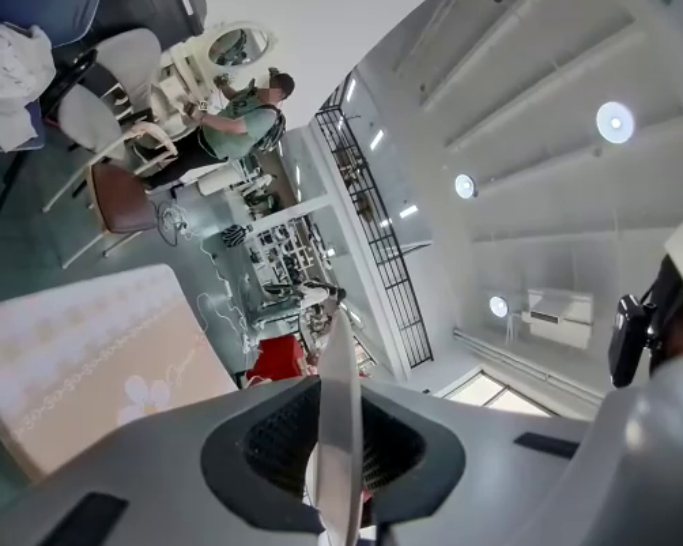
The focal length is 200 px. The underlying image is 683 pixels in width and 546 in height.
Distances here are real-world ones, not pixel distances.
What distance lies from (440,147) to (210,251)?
21.355 ft

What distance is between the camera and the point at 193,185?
8.104 feet

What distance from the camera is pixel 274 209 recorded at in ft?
24.50

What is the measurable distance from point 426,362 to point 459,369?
0.94m

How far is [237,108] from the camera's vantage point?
130.3 centimetres

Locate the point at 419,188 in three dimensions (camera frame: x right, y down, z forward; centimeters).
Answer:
(230.1, -244.7, 554.5)

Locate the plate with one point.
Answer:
(339, 428)

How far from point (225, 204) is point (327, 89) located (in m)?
3.17

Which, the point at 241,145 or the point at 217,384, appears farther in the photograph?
the point at 241,145

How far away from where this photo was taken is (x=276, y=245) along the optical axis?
4636mm

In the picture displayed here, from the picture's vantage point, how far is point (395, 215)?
7.61 meters

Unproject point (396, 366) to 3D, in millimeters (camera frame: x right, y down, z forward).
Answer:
(1469, 2468, 5048)

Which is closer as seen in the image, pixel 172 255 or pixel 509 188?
pixel 172 255

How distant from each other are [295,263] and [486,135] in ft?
18.83

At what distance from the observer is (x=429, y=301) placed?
18.187 ft

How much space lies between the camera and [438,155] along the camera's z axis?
209.16 inches

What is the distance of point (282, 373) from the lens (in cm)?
135.0

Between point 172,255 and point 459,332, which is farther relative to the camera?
point 459,332
